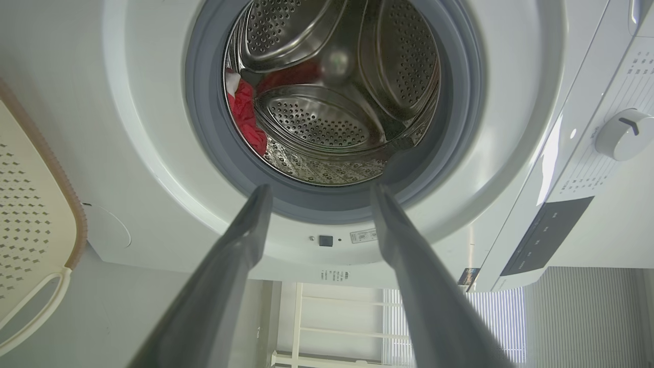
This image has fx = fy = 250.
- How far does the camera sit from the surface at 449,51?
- ~251 millimeters.
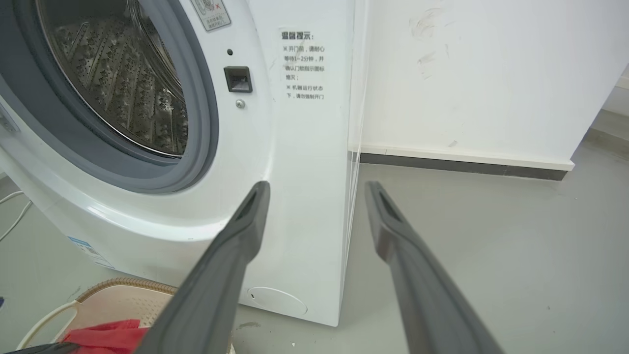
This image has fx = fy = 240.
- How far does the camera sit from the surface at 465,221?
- ~674 millimeters.
